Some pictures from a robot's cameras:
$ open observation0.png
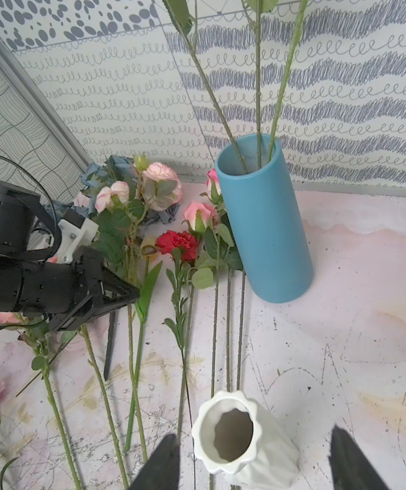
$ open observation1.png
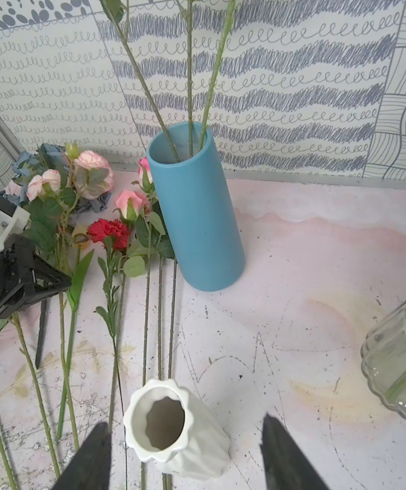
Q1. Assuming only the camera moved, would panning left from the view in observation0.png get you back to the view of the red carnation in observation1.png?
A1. no

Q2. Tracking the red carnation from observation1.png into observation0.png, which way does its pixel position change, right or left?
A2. right

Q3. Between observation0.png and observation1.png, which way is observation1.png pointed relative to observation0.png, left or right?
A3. right

